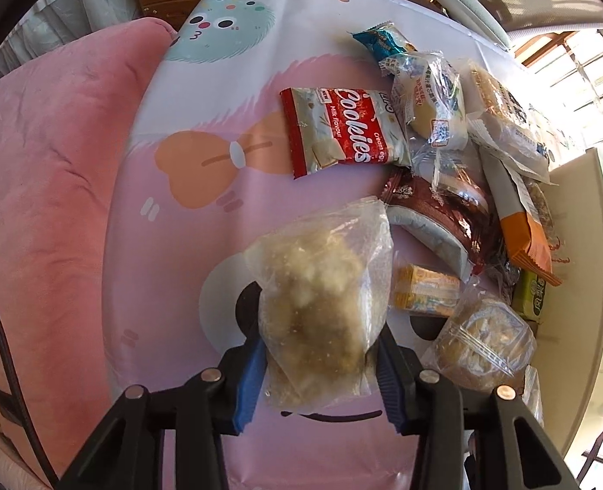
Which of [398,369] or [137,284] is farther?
[137,284]

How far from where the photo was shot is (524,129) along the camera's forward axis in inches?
5.67

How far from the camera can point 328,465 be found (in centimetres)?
14.3

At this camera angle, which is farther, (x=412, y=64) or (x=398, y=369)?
(x=412, y=64)

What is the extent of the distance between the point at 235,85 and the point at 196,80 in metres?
0.033

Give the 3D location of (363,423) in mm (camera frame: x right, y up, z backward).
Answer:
(41, -124, -151)

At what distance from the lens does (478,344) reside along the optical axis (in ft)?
0.448

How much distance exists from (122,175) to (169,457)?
0.204 meters

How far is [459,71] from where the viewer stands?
167 mm

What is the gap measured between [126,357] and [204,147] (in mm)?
148

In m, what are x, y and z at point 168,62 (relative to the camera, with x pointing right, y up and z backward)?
(-0.116, 0.157, -0.165)

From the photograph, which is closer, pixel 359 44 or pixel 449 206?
pixel 449 206

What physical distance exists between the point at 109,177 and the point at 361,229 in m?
0.175

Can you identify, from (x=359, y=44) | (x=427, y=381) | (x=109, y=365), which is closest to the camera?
(x=427, y=381)

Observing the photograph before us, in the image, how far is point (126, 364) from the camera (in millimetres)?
135

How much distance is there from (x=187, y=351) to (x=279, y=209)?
104 millimetres

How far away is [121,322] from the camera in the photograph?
139 mm

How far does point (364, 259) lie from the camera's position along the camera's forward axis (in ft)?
0.296

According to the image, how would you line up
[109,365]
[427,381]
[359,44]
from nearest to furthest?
[427,381] → [109,365] → [359,44]

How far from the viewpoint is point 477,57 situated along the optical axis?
223 mm

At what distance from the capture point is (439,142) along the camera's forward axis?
0.514ft

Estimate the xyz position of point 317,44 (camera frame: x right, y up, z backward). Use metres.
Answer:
(0.011, 0.177, -0.185)

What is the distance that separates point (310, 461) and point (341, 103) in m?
0.251
